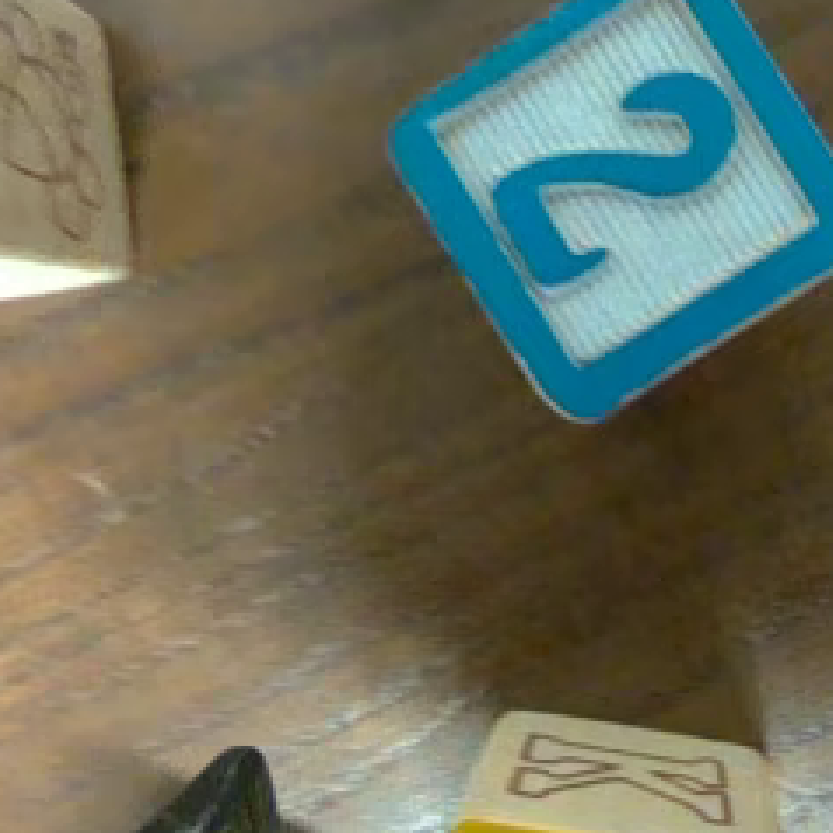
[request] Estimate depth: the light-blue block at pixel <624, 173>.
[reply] 9 cm, roughly.
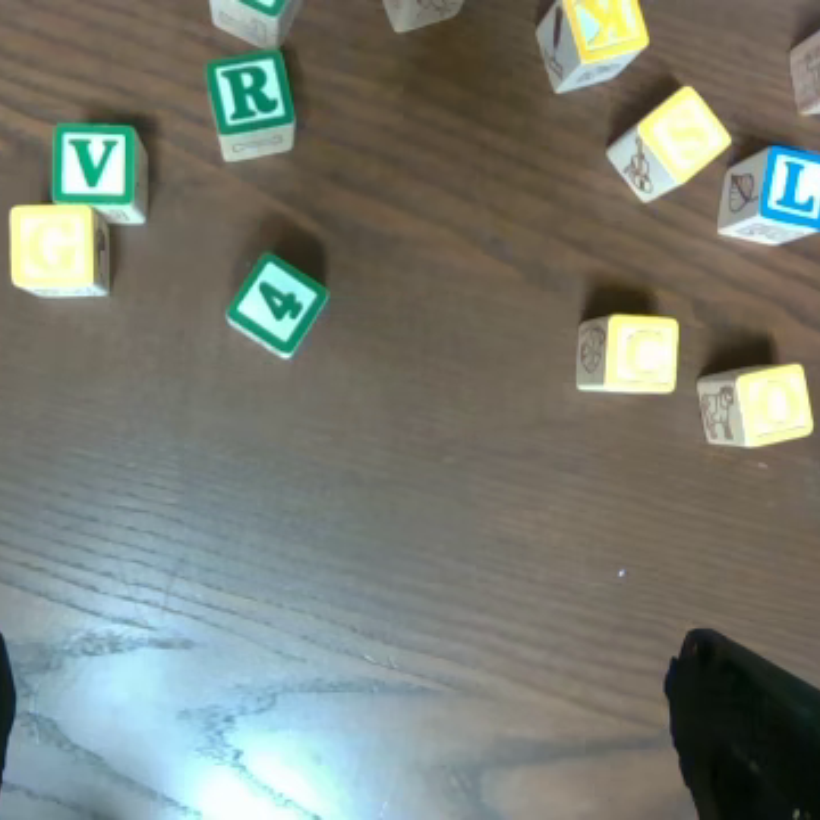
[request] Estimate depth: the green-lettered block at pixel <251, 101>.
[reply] 28 cm, roughly.
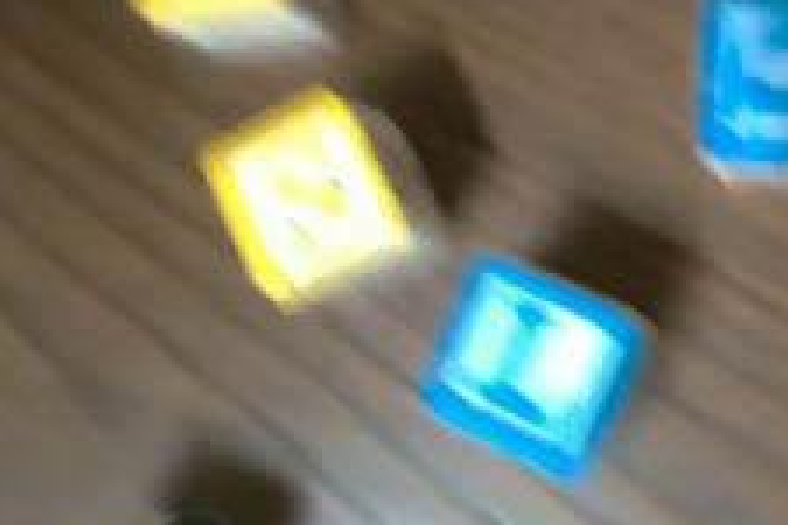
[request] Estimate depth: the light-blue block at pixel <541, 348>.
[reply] 20 cm, roughly.
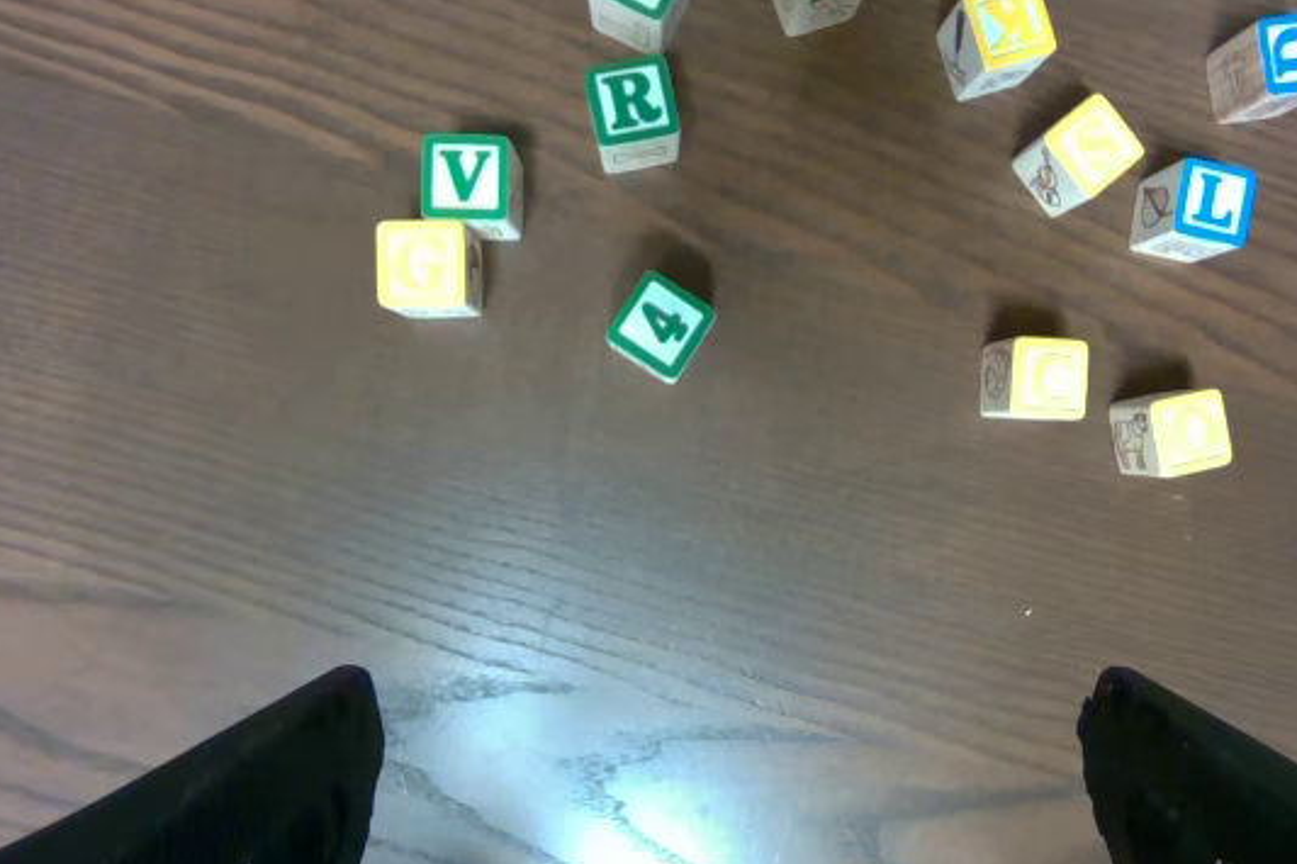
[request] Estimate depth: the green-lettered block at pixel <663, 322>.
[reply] 28 cm, roughly.
